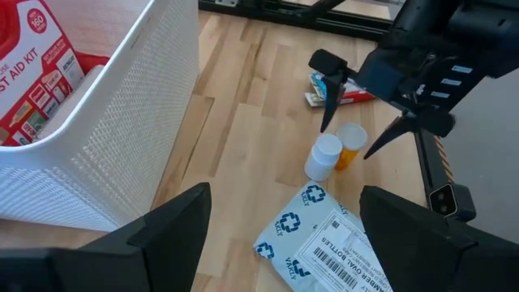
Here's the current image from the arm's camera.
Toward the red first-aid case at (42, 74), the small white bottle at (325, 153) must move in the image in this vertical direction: up.
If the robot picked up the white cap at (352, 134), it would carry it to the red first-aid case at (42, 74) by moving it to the left in the frame.
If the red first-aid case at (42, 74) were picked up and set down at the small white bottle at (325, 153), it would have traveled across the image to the right.
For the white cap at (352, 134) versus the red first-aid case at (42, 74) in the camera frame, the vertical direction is down.
